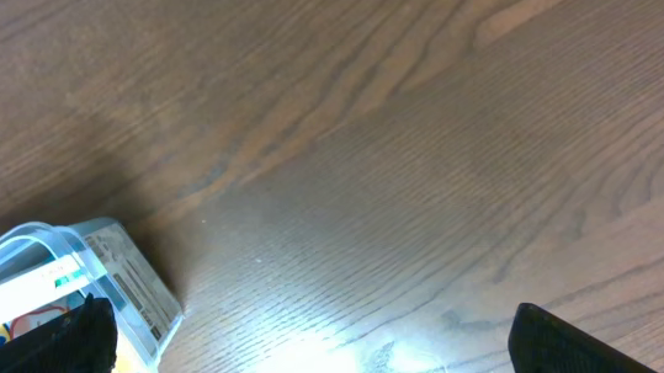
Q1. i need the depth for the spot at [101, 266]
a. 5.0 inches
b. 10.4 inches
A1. b

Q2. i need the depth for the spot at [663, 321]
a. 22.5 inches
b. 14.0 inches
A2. b

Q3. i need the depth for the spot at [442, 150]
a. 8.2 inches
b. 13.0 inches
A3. b

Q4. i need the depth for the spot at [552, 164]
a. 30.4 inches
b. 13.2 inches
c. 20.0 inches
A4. b

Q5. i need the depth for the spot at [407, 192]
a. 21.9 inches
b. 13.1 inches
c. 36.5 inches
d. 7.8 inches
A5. b

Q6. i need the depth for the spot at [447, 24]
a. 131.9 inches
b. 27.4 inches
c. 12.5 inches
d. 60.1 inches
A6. c

